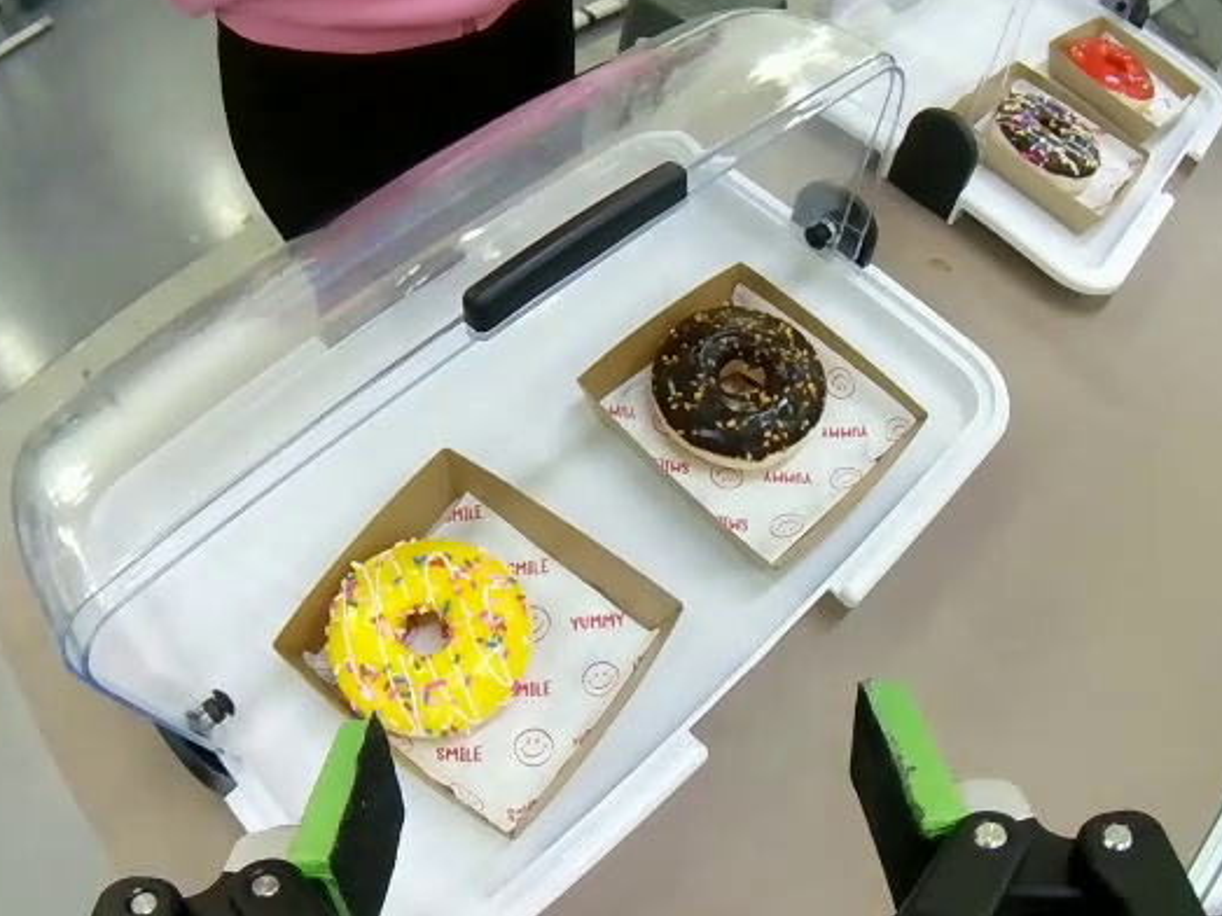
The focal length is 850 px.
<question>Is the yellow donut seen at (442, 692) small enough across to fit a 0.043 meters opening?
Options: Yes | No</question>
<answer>No</answer>
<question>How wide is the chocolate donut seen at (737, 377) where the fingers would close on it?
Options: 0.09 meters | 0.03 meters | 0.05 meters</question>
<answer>0.09 meters</answer>
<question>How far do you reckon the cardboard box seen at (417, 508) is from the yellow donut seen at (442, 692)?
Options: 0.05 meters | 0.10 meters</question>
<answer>0.10 meters</answer>
